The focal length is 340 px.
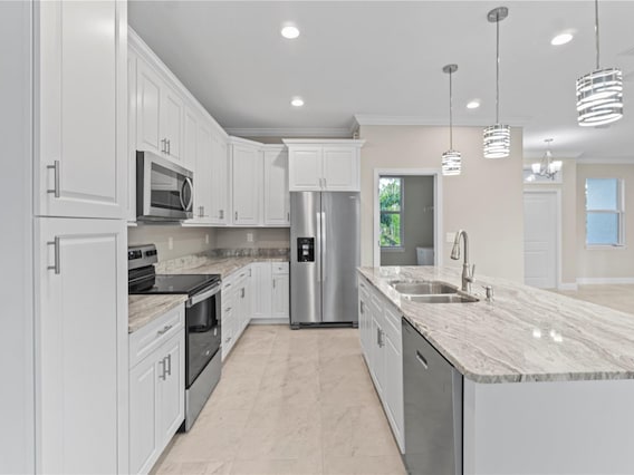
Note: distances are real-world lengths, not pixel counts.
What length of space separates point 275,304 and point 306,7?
11.3 feet

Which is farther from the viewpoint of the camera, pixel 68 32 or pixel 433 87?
pixel 433 87

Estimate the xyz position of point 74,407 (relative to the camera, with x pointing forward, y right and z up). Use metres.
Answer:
(1.16, -0.81, -0.57)

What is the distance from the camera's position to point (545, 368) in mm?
1010

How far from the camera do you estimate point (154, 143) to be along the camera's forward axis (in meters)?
2.50

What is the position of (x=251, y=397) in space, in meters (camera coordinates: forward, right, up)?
(2.64, -0.50, -1.24)

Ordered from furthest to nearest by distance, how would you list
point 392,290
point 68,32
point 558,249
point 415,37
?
1. point 558,249
2. point 415,37
3. point 392,290
4. point 68,32

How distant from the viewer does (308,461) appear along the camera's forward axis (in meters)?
1.92

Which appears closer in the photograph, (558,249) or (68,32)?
(68,32)

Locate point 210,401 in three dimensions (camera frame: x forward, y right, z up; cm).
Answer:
(258, -80, -124)

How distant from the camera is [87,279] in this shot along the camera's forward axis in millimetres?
1226

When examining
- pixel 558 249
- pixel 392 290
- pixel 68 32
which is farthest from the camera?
pixel 558 249

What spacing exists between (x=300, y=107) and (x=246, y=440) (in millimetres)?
3587

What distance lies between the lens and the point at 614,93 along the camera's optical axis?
1.51 m

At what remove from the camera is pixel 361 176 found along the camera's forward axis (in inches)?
181

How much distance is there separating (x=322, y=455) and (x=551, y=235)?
23.6ft

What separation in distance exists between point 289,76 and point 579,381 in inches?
130

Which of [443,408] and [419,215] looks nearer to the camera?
[443,408]

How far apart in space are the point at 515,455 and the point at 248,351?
298 centimetres

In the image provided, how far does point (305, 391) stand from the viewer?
8.91ft

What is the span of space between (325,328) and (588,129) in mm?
5134

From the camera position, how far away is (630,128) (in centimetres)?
525

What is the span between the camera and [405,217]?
7.09m
